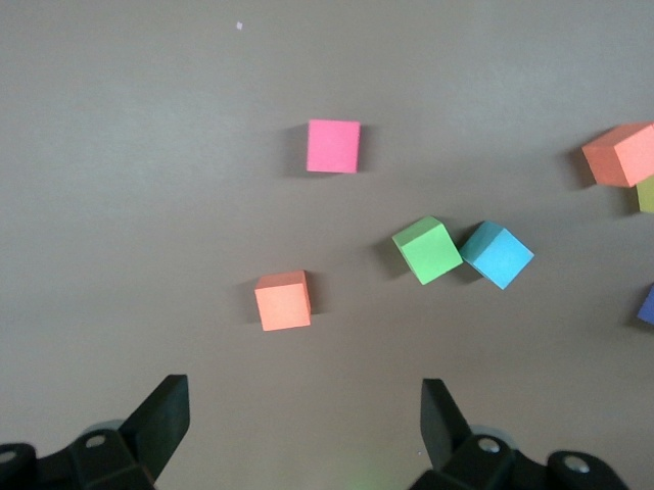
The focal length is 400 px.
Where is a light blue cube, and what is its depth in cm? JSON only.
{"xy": [498, 254], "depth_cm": 51.3}
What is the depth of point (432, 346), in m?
0.605
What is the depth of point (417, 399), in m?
0.626
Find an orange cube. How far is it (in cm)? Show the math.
Position in the image: (283, 300)
Opposite edges: (279, 274), (286, 328)
Span in the image = √((286 − 279)² + (328 − 274)²) = 54 px
True span ≈ 7.4 cm
Depth = focal length × true span ÷ span in the image = 400 × 7.4 ÷ 54 = 54.8 cm
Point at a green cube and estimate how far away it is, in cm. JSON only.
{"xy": [428, 250], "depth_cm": 50.8}
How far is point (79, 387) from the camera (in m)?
0.589
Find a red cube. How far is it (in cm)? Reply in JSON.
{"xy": [622, 155], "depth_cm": 48.8}
